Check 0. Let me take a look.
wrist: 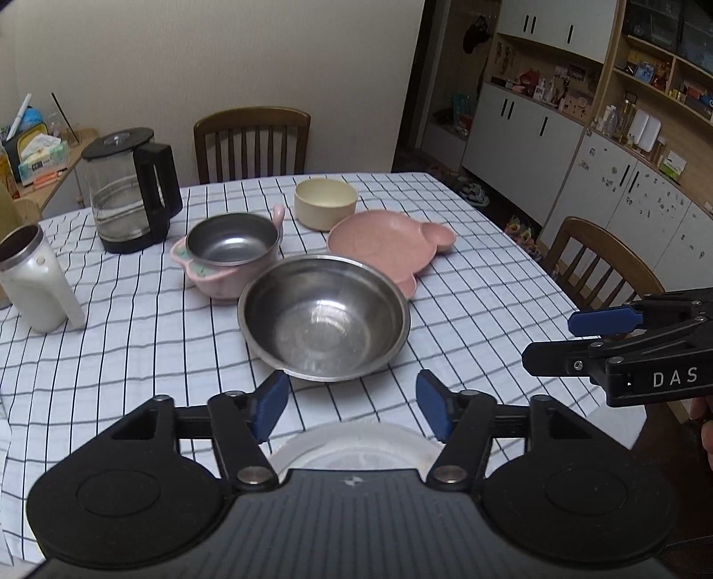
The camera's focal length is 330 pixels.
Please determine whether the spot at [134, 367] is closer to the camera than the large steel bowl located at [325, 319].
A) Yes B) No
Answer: A)
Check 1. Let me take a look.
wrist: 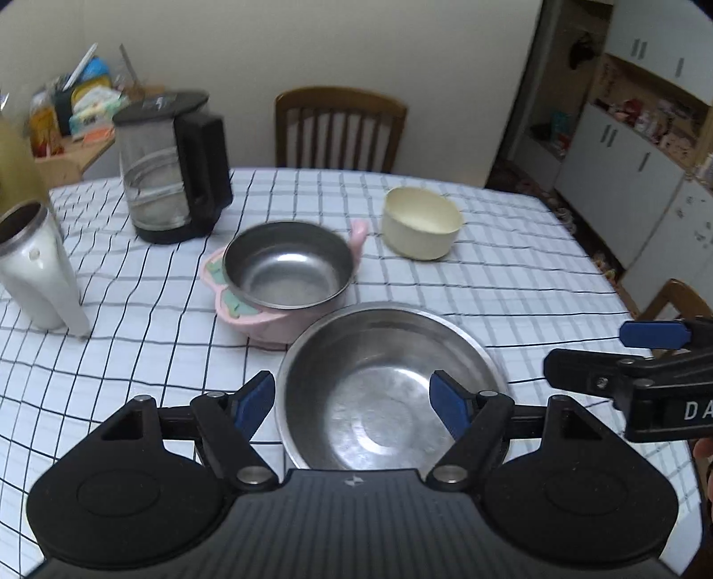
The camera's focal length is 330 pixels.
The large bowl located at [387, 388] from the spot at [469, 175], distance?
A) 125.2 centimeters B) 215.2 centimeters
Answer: A)
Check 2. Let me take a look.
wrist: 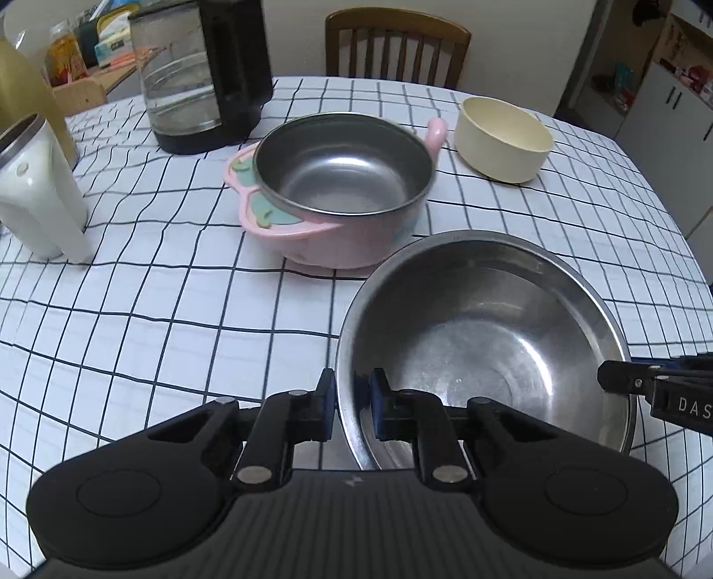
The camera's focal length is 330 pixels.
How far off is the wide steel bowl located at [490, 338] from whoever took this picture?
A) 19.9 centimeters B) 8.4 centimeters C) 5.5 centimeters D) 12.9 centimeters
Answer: A)
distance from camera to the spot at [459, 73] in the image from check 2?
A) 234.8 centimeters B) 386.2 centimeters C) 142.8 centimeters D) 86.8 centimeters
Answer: D)
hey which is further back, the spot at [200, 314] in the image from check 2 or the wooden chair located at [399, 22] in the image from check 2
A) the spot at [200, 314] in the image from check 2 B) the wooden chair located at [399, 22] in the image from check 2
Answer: B)
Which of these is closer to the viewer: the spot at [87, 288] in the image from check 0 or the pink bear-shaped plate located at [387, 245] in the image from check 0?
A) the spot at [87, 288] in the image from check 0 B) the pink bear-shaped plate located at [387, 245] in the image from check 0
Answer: A)
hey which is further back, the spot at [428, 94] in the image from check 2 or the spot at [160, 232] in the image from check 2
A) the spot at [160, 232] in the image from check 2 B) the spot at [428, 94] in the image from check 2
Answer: B)
